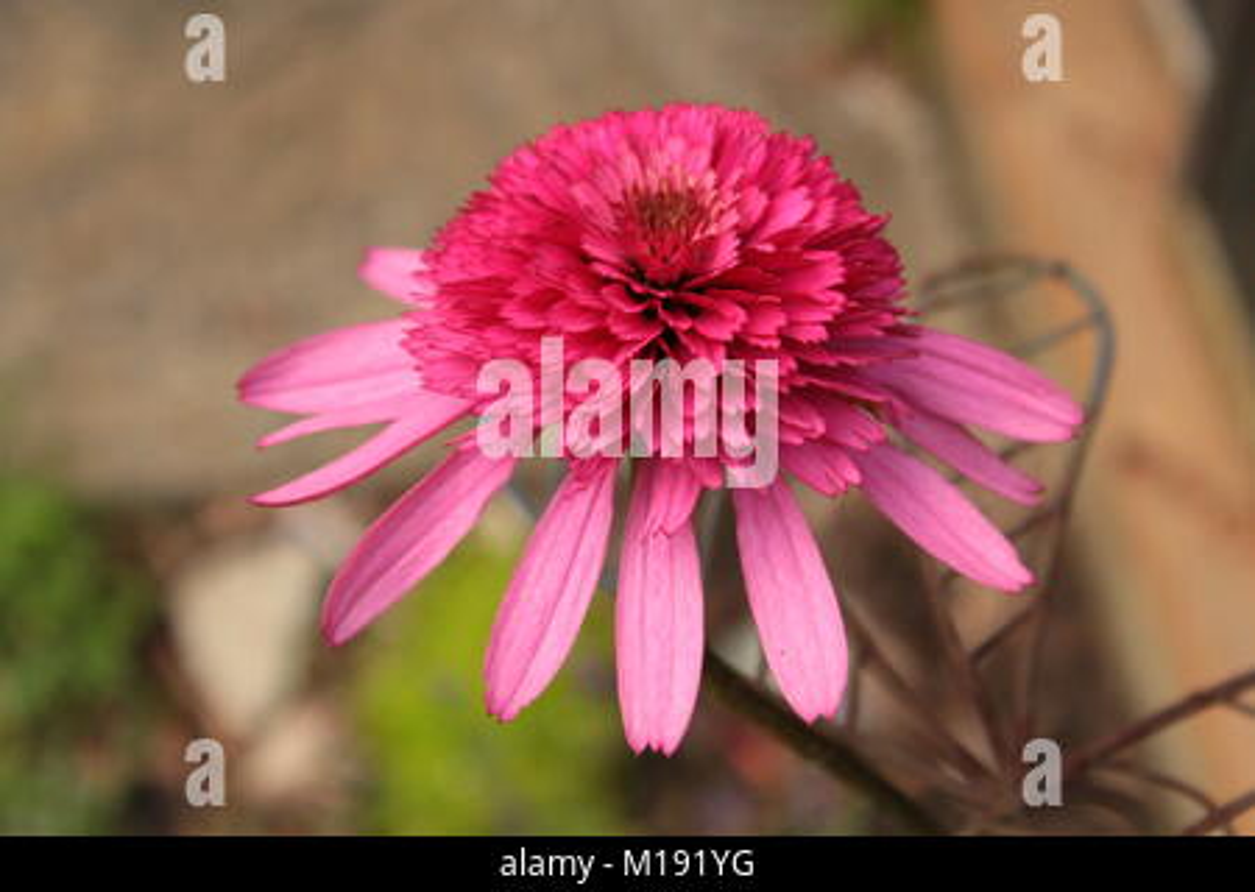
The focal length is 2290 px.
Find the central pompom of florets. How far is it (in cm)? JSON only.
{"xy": [662, 257], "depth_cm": 22.7}
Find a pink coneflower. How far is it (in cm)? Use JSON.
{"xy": [659, 291], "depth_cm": 22.6}
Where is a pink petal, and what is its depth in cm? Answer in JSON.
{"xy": [659, 609], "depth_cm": 21.9}
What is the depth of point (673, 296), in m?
0.225
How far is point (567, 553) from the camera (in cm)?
22.5
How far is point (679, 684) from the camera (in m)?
0.216
